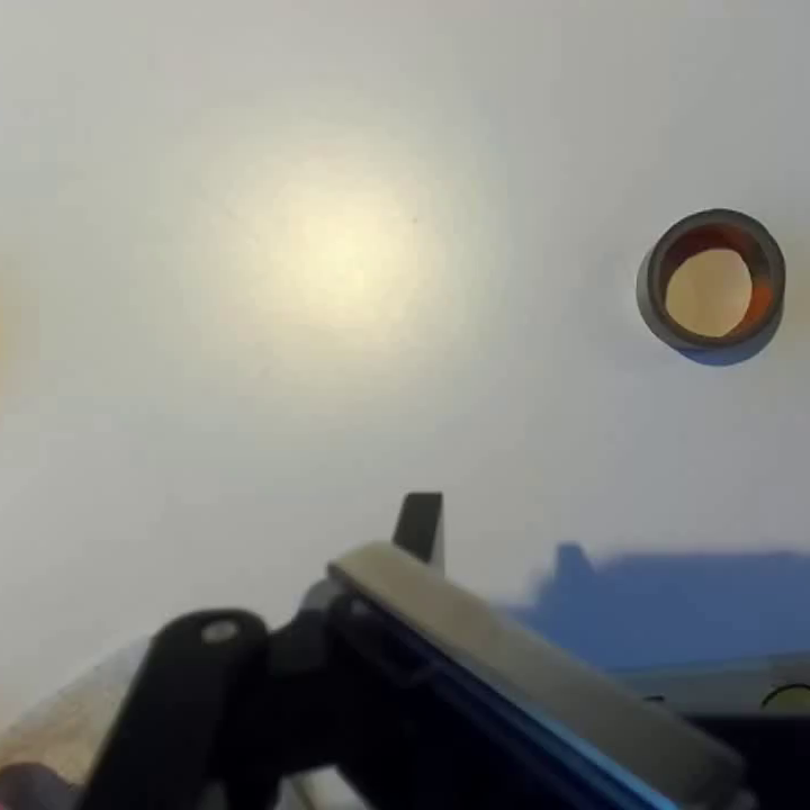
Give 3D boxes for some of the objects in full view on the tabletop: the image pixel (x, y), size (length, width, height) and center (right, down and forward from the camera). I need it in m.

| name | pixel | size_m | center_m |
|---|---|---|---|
| brown ring | [741, 233] | [0.048, 0.045, 0.024] | [0.103, -0.041, 0.274] |

